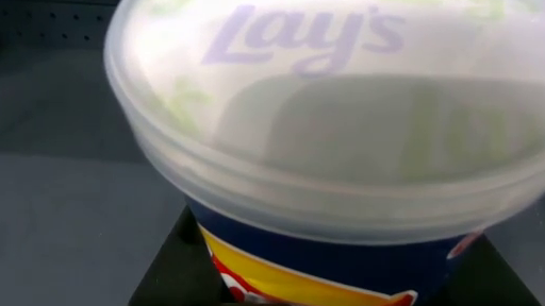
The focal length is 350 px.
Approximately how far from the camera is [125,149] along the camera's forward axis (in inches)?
12.42

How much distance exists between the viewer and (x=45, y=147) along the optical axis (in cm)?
31.7

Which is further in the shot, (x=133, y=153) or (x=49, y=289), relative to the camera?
(x=133, y=153)

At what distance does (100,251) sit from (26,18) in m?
0.301

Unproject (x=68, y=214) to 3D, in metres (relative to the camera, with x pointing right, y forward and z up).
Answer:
(-0.153, 0.271, -0.047)

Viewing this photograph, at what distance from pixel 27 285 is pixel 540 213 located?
374mm

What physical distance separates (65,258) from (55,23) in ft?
0.920

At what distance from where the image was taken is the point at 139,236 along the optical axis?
25.8 centimetres

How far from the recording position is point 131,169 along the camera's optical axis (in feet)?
0.983

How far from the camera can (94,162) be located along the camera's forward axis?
11.98 inches

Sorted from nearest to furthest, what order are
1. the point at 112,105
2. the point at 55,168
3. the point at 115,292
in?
the point at 115,292
the point at 55,168
the point at 112,105

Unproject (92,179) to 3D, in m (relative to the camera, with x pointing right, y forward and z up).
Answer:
(-0.147, 0.294, -0.021)

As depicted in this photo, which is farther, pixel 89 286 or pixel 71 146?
pixel 71 146

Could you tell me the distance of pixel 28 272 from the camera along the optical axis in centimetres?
24.1

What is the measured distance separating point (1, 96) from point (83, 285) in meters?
0.238

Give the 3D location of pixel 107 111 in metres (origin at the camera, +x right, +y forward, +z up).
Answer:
(-0.158, 0.348, 0.041)

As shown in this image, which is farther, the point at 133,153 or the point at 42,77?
the point at 42,77

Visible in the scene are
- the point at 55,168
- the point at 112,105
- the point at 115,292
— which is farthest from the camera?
the point at 112,105

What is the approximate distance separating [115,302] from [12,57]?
1.056ft

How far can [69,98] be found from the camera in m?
0.359

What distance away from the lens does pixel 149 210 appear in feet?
0.895

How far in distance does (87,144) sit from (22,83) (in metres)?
0.124

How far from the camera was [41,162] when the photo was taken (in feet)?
1.002
